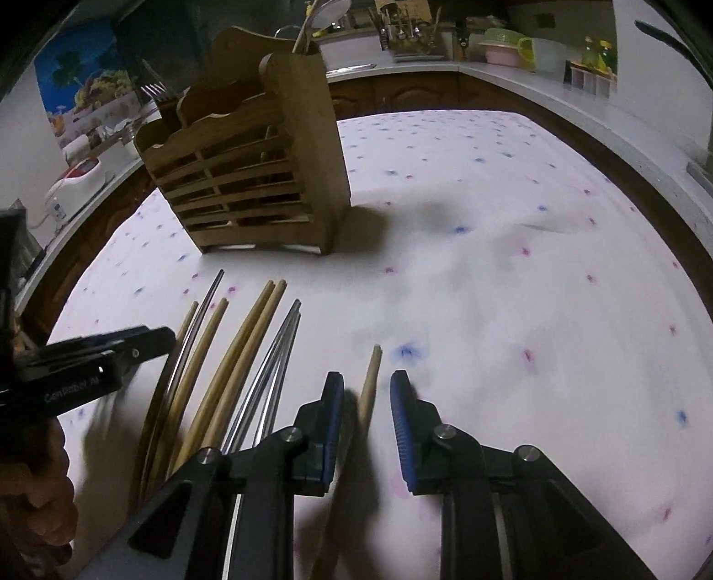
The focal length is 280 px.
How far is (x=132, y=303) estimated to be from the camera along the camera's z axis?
0.726 feet

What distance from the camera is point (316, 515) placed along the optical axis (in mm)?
90

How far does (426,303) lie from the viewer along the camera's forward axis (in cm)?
15.1

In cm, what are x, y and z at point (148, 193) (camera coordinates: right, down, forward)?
(-99.1, -47.8, 101.4)

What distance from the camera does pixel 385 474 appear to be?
3.86 inches

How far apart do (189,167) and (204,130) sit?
1.52 inches

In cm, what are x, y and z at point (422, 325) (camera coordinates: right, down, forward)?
(3.4, 1.8, 14.3)

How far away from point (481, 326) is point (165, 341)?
0.195 m

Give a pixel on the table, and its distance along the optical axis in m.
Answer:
(518, 292), 0.142 m

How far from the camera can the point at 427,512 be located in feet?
0.272

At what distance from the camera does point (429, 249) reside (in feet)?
0.587

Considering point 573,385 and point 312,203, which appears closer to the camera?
point 573,385

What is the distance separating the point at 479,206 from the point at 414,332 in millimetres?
125

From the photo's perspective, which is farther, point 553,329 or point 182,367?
point 182,367

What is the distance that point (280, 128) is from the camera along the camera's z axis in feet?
0.429

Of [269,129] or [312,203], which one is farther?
[312,203]

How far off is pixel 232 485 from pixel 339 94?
50.25 inches

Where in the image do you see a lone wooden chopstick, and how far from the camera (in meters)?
[371, 383], 0.128 meters

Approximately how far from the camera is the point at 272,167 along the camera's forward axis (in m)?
0.154
